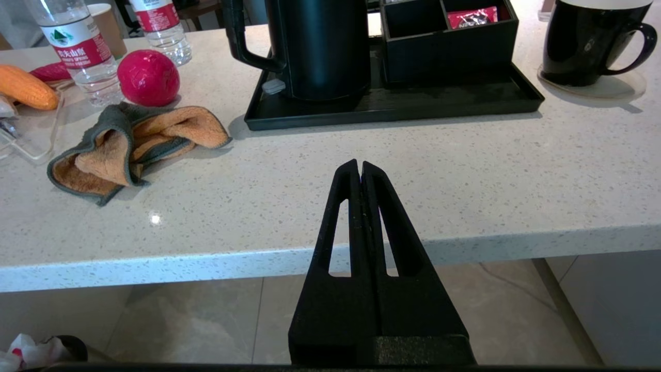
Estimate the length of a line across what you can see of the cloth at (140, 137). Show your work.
Actual size: about 19.6 cm
Opposite edges: (52, 182), (203, 107)
Size in pixels = sqrt((203 - 52)^2 + (182 - 107)^2) = 169 px
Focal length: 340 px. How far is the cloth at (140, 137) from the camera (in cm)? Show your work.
Depth = focal length * actual size / size in pixels = 340 * 19.6 / 169 = 39.4 cm
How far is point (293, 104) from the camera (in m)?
0.463
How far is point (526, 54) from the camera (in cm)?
51.7
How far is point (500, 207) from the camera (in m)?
0.303
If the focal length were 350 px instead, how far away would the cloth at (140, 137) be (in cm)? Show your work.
Depth = focal length * actual size / size in pixels = 350 * 19.6 / 169 = 40.6 cm
